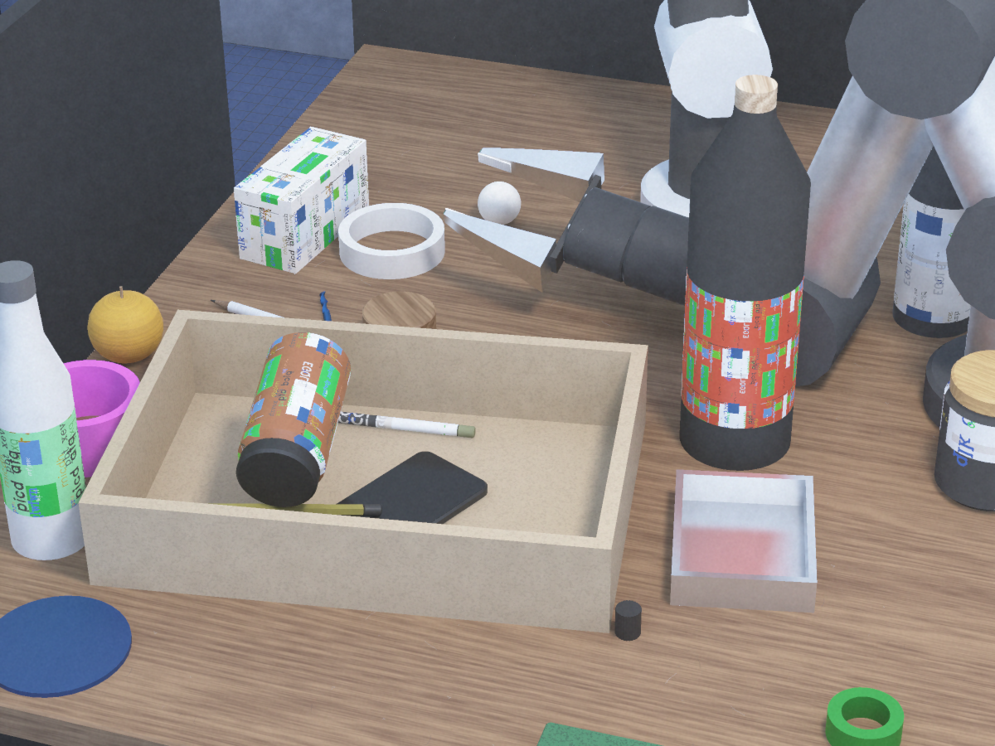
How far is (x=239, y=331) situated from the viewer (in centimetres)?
178.0

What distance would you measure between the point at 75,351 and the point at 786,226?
2.931 feet

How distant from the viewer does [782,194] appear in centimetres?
160.4

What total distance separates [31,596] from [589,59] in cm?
94.5

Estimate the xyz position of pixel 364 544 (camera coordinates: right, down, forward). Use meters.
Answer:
(-0.093, 0.120, 1.560)

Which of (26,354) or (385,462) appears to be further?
(385,462)

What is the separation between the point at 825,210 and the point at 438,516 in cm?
38.8

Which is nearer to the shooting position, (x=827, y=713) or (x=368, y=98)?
(x=827, y=713)

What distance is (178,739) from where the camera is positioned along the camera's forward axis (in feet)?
4.870

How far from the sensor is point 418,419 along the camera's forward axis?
5.860 feet

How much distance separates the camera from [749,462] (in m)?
1.726

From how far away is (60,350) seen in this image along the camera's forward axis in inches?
86.96

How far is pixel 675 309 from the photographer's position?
1926 millimetres

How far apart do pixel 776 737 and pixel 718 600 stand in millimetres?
137

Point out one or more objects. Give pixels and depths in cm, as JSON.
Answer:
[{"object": "tray", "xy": [744, 541], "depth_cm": 165.1}]

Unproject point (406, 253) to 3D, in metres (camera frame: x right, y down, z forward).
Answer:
(-0.080, -0.106, 1.963)

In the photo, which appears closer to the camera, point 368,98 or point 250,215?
point 250,215

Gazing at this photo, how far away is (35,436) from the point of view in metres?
1.584
